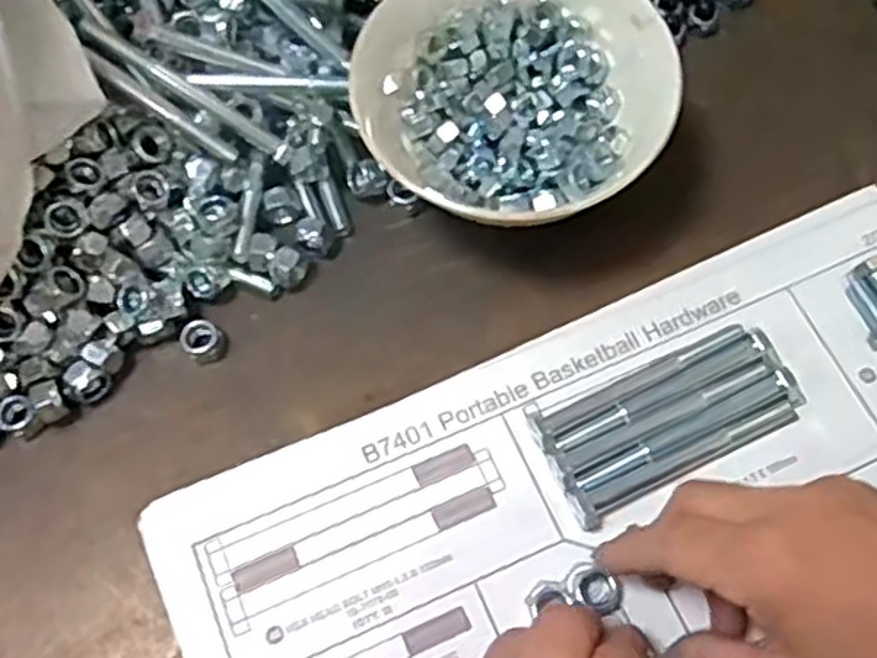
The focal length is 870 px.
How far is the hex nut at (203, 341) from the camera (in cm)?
40.5
